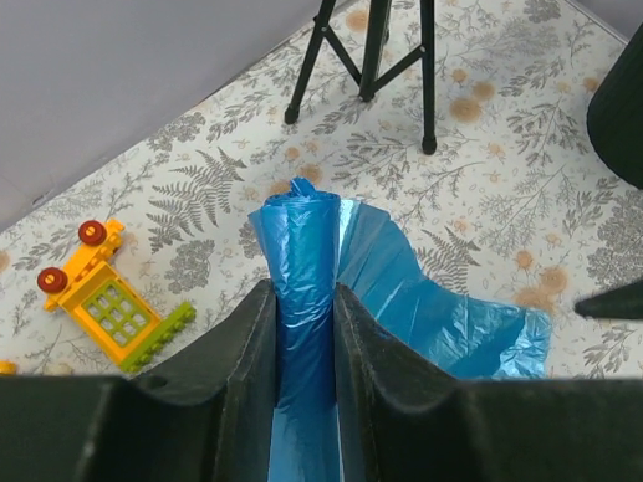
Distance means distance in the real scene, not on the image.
Operator: How far from pixel (228, 37) is pixel (212, 91)? Write numbers in words.
Robot: Three inches.
Operator: Of pixel (212, 91) and pixel (438, 434), which has the smaller depth?
Robot: Pixel (438, 434).
Operator: Next: depth of pixel (64, 275) minus depth of pixel (361, 307). Write numbers in words.
Robot: Sixteen inches.
Operator: I want to know how far pixel (228, 37) is from the camera. Write numbers in words.
Robot: Twenty-four inches.
Operator: What's the distance to pixel (263, 39) from the camera position? Write numbers in words.
Robot: Twenty-six inches.
